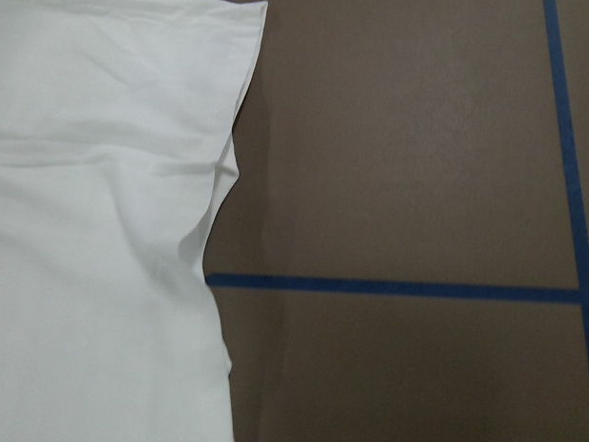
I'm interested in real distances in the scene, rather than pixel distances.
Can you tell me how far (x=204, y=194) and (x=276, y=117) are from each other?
0.280 ft

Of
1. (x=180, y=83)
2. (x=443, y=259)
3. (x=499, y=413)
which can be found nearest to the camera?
(x=499, y=413)

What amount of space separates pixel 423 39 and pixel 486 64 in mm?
54

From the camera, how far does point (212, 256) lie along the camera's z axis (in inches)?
12.65

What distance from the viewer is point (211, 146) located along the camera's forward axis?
0.35 m

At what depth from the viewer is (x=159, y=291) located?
0.32m

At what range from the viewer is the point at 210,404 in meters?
0.29

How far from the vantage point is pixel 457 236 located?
0.999ft

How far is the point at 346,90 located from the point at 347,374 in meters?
0.22

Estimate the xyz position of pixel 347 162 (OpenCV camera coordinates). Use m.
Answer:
(0.040, -0.044, 0.334)

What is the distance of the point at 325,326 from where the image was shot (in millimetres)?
297

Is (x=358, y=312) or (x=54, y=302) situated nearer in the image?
(x=358, y=312)

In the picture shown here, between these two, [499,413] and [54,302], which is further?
[54,302]

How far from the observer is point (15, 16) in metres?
0.43

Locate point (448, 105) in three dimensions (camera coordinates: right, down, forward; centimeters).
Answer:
(11.8, -8.9, 33.8)

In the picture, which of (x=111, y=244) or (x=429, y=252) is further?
(x=111, y=244)

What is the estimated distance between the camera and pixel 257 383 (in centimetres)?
29.1

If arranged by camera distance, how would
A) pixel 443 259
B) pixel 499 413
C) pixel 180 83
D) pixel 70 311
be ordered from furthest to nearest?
pixel 180 83 → pixel 70 311 → pixel 443 259 → pixel 499 413

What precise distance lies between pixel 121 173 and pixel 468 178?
0.26 m

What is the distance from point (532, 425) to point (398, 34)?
0.986ft

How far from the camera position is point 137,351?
0.30 m

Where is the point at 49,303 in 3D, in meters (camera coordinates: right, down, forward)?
(-0.180, 0.060, 0.326)

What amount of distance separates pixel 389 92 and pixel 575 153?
14.1 cm
